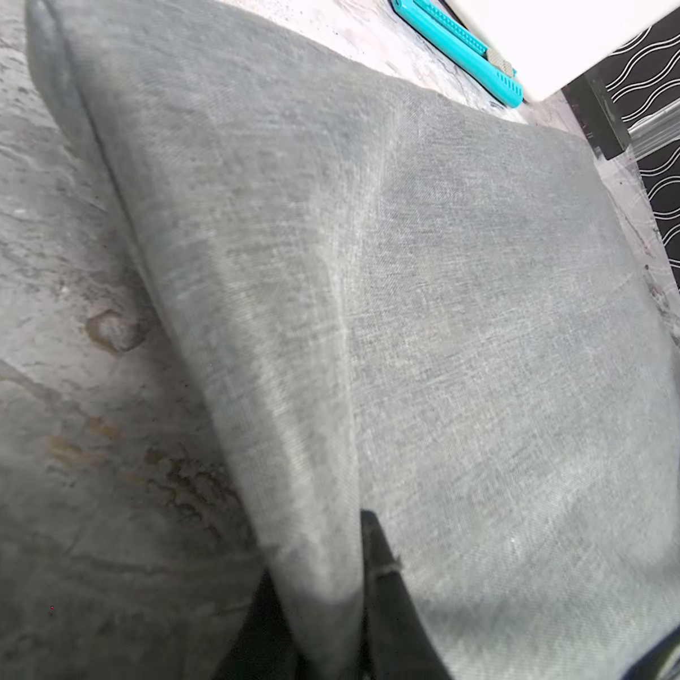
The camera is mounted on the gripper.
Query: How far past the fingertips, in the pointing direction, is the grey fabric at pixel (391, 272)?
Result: Looks like 49 millimetres.
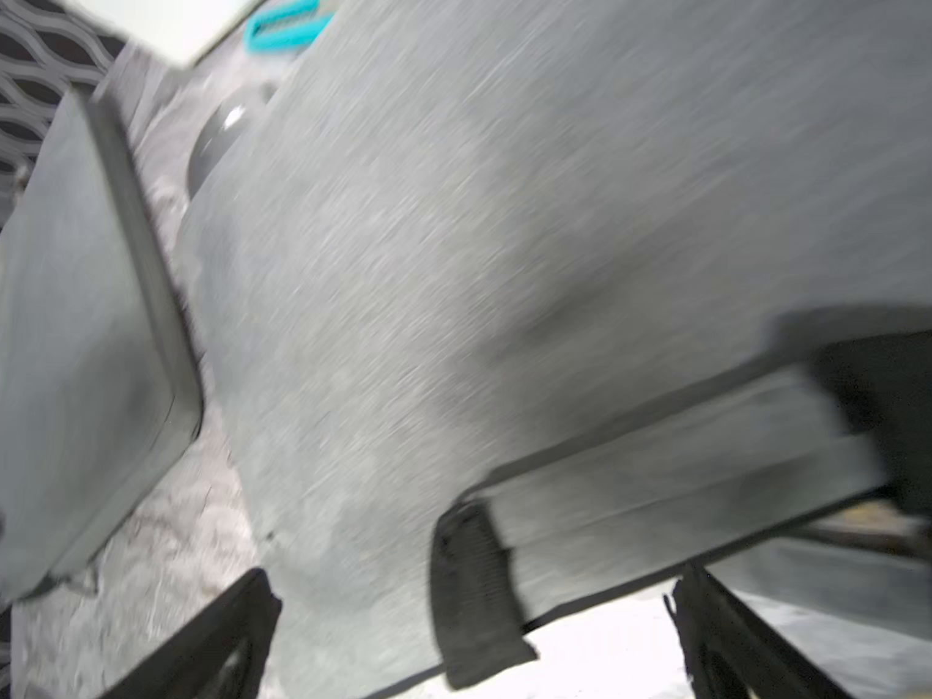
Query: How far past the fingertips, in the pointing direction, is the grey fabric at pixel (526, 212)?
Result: Looks like 104 millimetres.
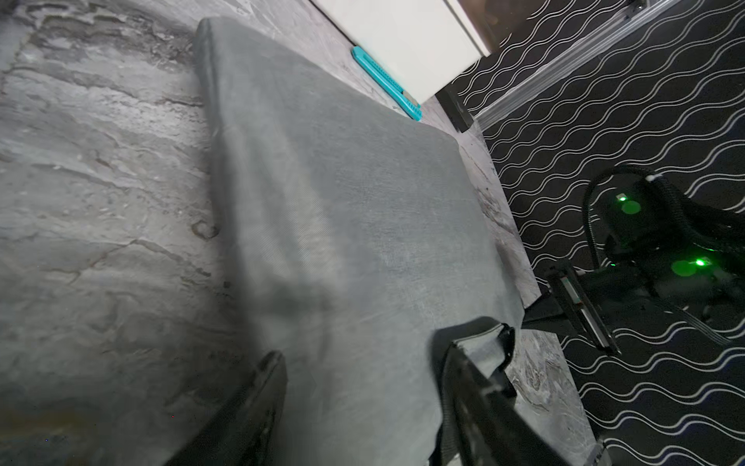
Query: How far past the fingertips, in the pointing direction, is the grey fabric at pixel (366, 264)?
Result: Looks like 60 millimetres.
